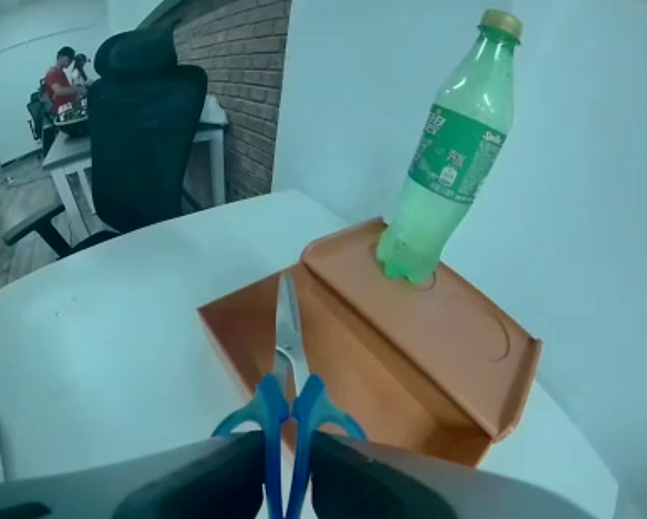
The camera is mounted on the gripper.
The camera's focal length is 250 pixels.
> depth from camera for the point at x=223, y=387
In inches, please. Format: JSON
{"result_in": 7.7}
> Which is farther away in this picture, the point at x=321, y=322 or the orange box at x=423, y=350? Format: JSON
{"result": "point at x=321, y=322"}
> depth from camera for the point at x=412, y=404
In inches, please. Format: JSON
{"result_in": 8.3}
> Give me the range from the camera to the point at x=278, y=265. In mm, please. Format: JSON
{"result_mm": 343}
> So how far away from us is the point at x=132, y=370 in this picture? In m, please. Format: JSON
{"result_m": 0.182}
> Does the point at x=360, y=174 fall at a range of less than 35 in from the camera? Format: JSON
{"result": true}
